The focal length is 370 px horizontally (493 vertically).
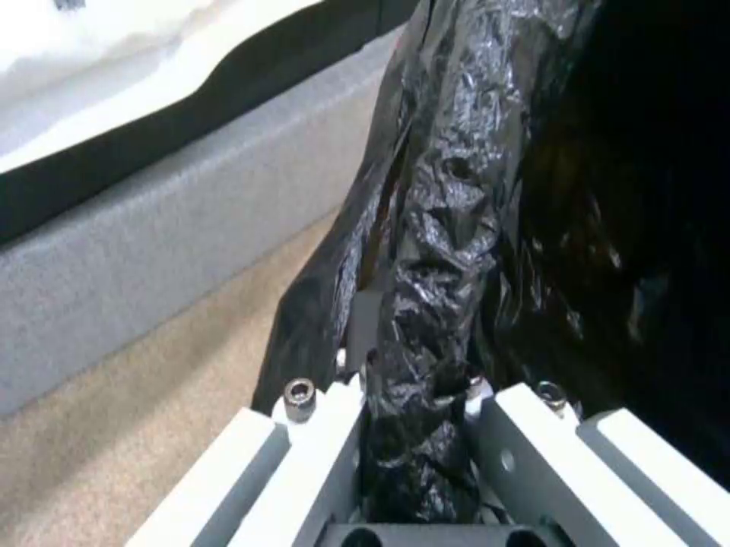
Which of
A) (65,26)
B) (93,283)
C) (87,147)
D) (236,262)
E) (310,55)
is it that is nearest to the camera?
(65,26)

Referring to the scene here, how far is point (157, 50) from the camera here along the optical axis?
0.760ft

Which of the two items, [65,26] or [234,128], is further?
[234,128]

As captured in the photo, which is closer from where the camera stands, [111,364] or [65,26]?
[65,26]

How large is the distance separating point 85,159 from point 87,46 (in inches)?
4.50

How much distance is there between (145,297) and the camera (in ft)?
1.373

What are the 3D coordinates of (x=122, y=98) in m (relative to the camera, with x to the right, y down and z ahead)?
(-0.154, -0.085, 0.232)

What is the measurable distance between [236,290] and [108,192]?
0.678 feet

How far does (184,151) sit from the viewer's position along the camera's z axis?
36.1 centimetres

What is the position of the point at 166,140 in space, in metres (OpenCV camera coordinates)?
(-0.182, -0.094, 0.335)

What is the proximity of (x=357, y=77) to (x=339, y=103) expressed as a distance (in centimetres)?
4.4

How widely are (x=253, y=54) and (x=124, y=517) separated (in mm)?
368

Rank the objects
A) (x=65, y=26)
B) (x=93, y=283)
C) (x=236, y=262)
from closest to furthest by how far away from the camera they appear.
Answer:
(x=65, y=26), (x=93, y=283), (x=236, y=262)

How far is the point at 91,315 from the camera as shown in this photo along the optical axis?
1.245ft

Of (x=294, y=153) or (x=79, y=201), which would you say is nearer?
(x=79, y=201)

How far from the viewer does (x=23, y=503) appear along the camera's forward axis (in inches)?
14.29

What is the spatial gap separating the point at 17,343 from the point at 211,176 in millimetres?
208

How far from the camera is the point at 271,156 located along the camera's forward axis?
43.1cm

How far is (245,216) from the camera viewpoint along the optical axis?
456 mm

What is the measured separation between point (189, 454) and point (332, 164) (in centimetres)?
32.9

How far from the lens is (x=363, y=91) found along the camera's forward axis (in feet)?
1.651

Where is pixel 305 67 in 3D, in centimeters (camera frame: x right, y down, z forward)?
(-7.1, -18.2, 42.6)

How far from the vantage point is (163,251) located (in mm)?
393
